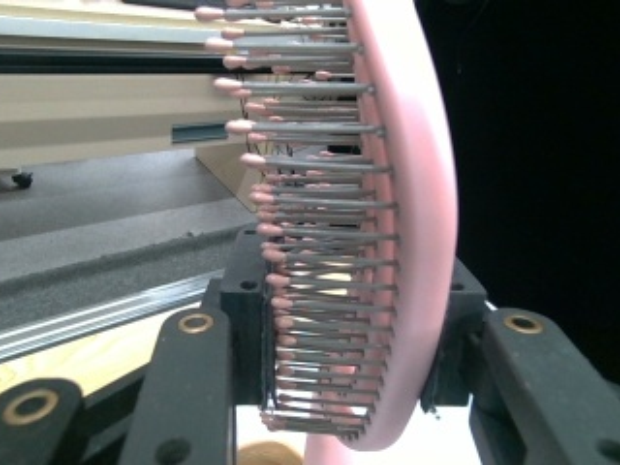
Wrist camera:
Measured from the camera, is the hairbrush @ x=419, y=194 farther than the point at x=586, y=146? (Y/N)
N
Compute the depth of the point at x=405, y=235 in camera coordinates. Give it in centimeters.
Around 6.7 cm
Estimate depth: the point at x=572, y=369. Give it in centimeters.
Around 6.3 cm
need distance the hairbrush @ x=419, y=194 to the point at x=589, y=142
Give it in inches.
Around 39.1 in
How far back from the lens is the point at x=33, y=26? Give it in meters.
Around 0.915 m
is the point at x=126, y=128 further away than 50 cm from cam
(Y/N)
Y
